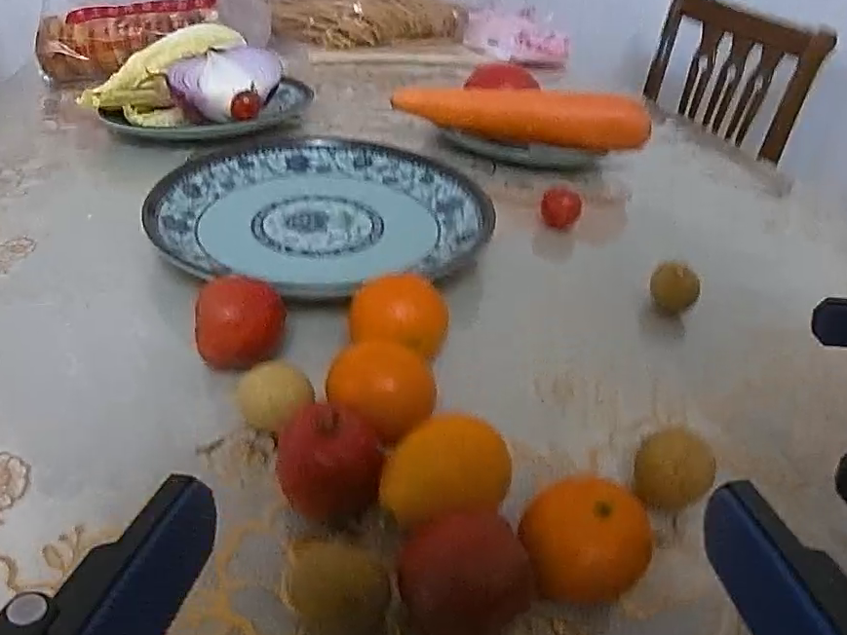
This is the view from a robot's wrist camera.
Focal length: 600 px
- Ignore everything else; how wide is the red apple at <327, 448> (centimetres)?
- 2.8 centimetres
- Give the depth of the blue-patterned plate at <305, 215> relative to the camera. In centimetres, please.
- 30.1 centimetres
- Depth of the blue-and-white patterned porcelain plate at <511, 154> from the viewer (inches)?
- 16.0 inches
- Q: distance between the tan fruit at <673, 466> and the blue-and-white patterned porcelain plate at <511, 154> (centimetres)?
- 28.7 centimetres
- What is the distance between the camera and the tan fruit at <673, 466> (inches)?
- 6.5 inches
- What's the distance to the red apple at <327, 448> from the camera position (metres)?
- 0.148 metres
